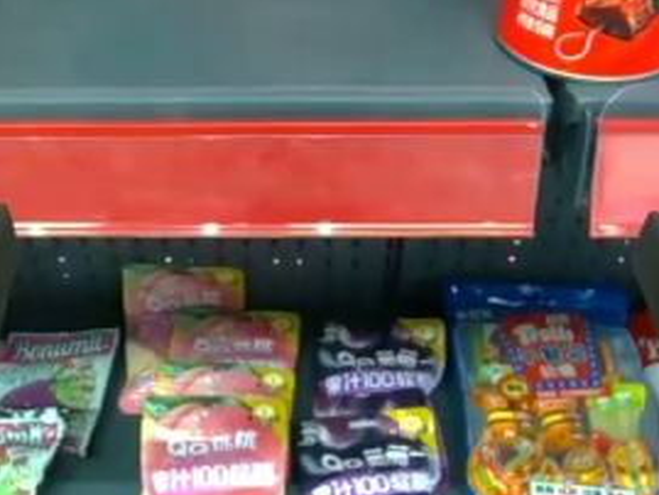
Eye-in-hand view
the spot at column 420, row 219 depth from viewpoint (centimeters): 27.2
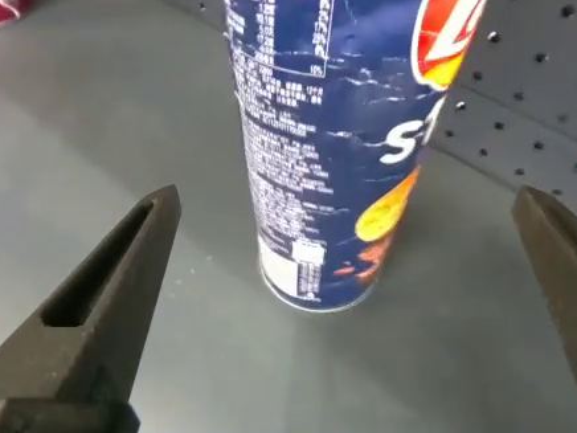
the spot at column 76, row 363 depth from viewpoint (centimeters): 7.3
